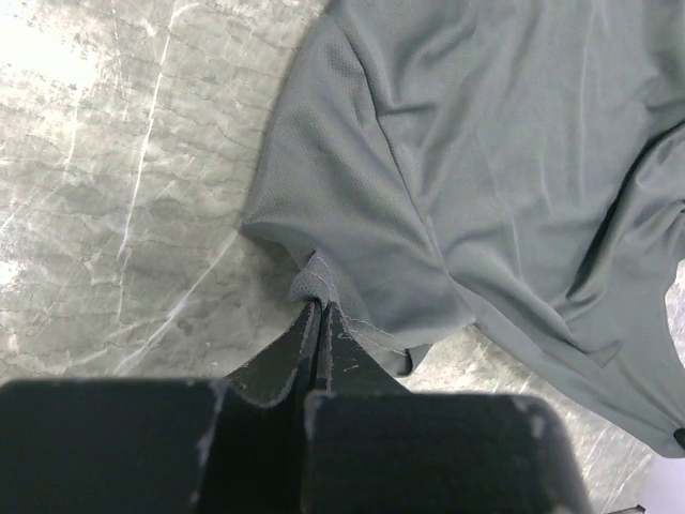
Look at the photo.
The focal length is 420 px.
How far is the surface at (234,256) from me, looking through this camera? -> 18.5 cm
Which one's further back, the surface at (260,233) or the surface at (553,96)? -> the surface at (553,96)
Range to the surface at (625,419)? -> 41.9 cm
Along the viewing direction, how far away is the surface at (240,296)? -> 19.1 cm
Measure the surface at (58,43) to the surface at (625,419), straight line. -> 52.8 cm
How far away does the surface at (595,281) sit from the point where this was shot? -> 34.9 cm
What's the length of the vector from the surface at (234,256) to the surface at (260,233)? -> 1.5 cm
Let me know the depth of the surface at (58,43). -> 13.5 cm
